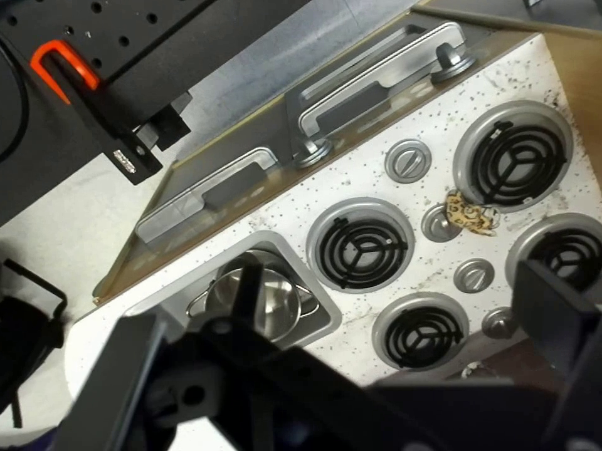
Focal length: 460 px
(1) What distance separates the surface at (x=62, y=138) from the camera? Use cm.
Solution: 35.4
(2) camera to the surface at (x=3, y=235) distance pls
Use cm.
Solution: 116.4
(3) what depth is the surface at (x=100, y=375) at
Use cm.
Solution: 9.4
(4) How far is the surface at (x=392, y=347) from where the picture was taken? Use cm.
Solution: 65.0
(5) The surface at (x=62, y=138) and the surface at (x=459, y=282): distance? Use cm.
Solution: 49.5
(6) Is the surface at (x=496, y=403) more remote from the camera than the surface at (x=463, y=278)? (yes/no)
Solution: no
